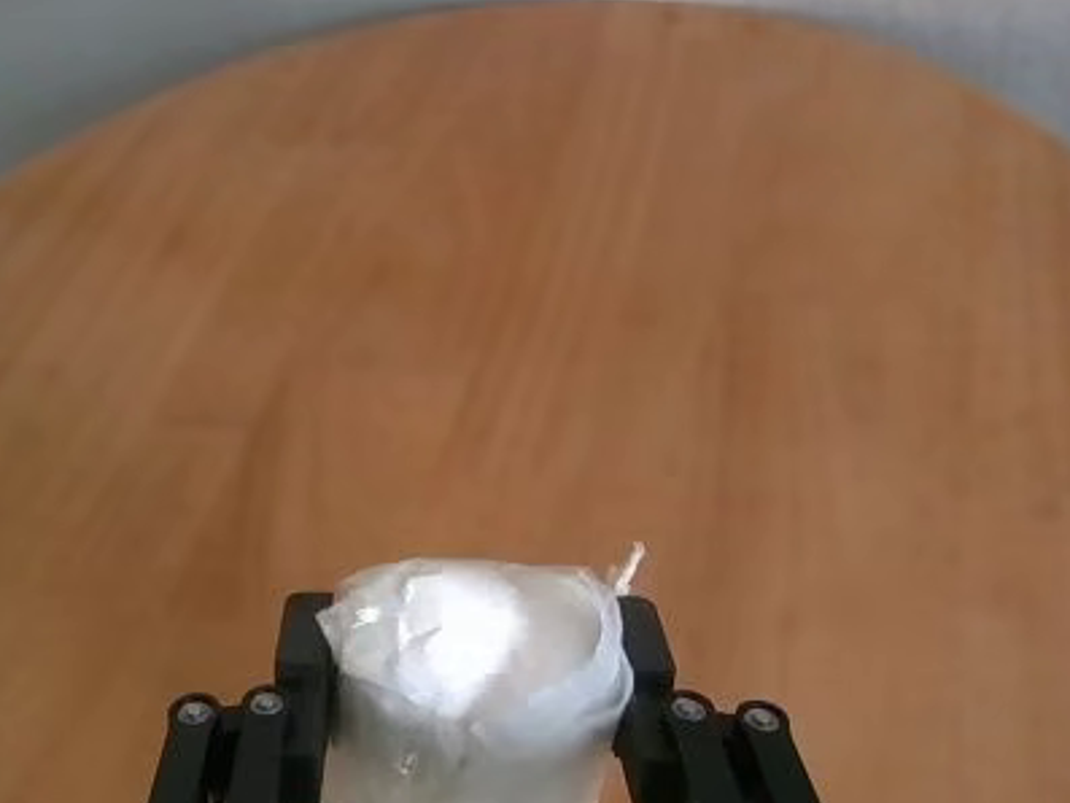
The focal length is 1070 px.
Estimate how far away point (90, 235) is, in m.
0.508
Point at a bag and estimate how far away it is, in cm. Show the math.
Position in the image: (467, 699)
Edges: (341, 704), (632, 693)
Size in the image = sqrt((632 - 341)^2 + (704 - 693)^2) = 291 px
Physical size ≈ 3.9 cm
Distance = focal length * physical size / size in the image = 1070 * 3.9 / 291 = 14.3 cm
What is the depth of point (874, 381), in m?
0.320
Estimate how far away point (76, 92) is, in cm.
86.6
